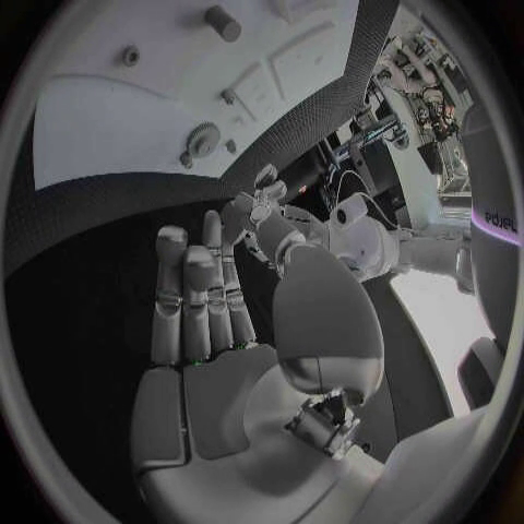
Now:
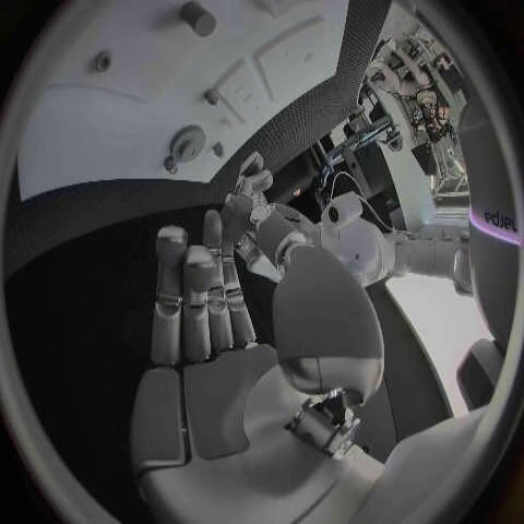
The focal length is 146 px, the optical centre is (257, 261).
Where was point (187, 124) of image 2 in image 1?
[203, 122]
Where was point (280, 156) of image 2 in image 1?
[287, 153]
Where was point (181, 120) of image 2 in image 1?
[198, 118]
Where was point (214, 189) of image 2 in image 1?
[224, 184]
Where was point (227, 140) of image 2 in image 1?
[240, 137]
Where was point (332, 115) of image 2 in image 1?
[339, 113]
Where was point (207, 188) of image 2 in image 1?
[218, 183]
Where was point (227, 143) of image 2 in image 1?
[239, 140]
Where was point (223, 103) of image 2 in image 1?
[238, 102]
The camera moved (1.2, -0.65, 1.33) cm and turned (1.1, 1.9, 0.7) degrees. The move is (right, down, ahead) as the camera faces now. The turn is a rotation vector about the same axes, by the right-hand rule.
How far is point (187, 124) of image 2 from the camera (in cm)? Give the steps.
Match in image 1: (203, 122)
Lens distortion: too large to triangulate
Depth: about 16.0 cm
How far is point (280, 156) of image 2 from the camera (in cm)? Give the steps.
Match in image 1: (287, 153)
Lens distortion: too large to triangulate
Depth: about 49.9 cm
